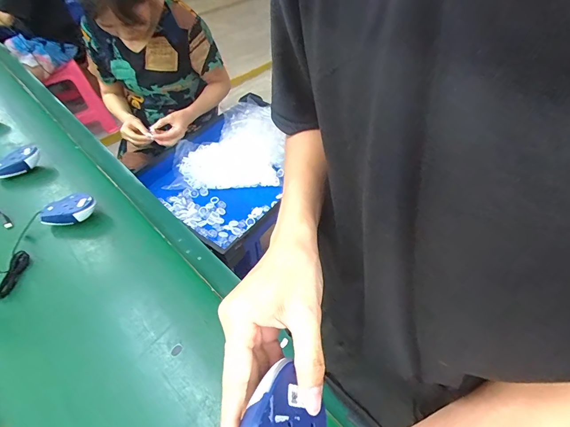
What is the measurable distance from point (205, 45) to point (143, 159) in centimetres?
43.5

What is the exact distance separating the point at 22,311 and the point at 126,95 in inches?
31.22

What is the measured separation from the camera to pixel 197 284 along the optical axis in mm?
628

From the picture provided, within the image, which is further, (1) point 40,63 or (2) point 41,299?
(1) point 40,63

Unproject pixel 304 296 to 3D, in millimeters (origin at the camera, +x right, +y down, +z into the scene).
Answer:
(14, 61, 239)

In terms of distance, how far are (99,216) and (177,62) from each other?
1.884 feet

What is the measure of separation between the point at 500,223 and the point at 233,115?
1126 millimetres

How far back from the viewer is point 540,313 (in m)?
0.194

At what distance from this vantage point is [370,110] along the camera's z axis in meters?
0.211

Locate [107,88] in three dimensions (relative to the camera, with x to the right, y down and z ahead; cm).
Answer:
(-58.7, -41.5, 108.6)

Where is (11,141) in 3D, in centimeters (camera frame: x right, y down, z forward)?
(-77.4, -20.5, 92.7)

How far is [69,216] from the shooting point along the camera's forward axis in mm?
689

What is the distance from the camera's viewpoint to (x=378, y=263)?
256 mm

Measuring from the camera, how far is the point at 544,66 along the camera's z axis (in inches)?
5.58

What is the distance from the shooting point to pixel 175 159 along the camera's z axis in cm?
110.0

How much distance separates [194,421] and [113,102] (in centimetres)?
104.2

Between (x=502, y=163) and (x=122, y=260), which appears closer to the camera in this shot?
(x=502, y=163)

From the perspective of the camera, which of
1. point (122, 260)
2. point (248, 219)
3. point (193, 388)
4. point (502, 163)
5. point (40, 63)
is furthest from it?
point (40, 63)

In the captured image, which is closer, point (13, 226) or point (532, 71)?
point (532, 71)

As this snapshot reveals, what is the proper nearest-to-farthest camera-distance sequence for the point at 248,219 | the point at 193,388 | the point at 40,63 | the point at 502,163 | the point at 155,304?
the point at 502,163
the point at 193,388
the point at 155,304
the point at 248,219
the point at 40,63

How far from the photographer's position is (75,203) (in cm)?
71.3

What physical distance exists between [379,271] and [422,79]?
14.5cm

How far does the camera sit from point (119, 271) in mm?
651
